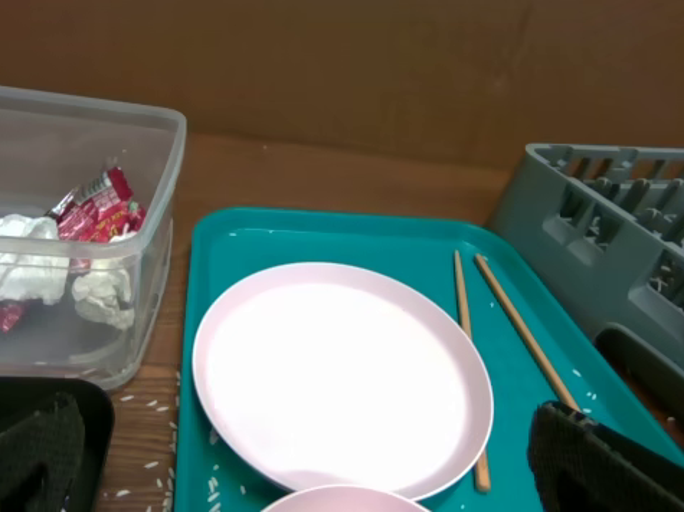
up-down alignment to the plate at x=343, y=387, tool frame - Down: 0.135 m.
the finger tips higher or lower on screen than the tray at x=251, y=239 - Lower.
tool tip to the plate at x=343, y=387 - 0.210 m.
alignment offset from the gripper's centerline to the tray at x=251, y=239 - Left: 0.051 m; down: 0.099 m.
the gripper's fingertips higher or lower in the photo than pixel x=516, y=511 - Higher.
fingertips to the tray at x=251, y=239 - 0.328 m.
